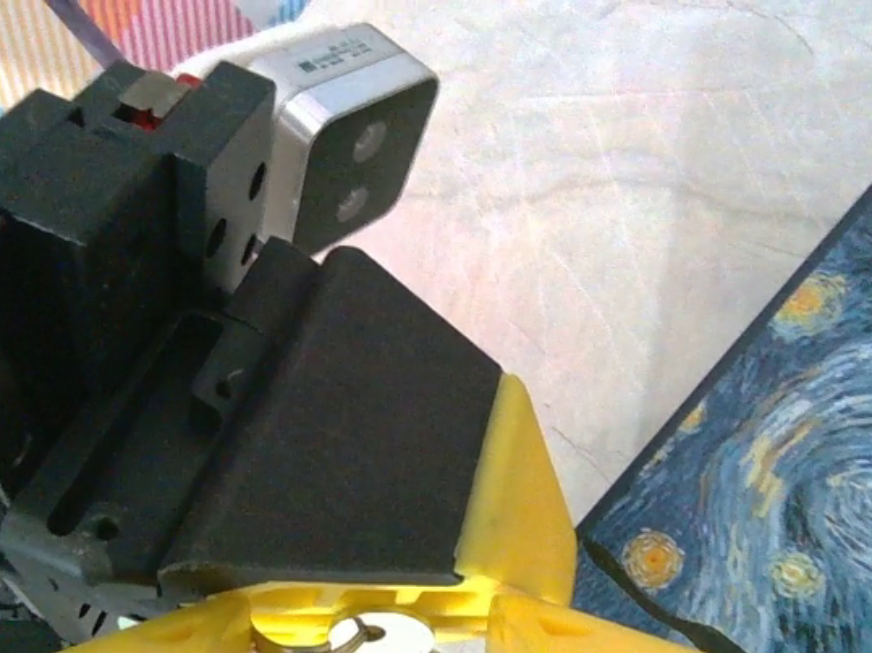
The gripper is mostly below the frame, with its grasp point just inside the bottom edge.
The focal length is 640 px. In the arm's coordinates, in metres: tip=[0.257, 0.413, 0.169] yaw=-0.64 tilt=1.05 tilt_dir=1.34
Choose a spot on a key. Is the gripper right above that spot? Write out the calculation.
Key: pixel (393, 647)
Spot straight below the gripper: (366, 630)
Error right in the picture ≈ -0.004 m
Error up in the picture ≈ -0.002 m
Picture right, in the arm's axes = (cos(yaw), sin(yaw)) = (cos(-0.64), sin(-0.64)) = (0.802, -0.597)
Picture up, in the arm's axes = (-sin(yaw), cos(yaw)) = (0.597, 0.802)
Move = error right · picture right + error up · picture up = -0.004 · (0.802, -0.597) + (-0.002) · (0.597, 0.802) = (-0.004, 0.001) m
Target = tip + move = (0.257, 0.413) + (-0.004, 0.001) = (0.253, 0.414) m
Length of the move = √((-0.004)² + 0.001²) = 0.004 m
Lined up (within 0.02 m)? 0.004 < 0.02, so yes
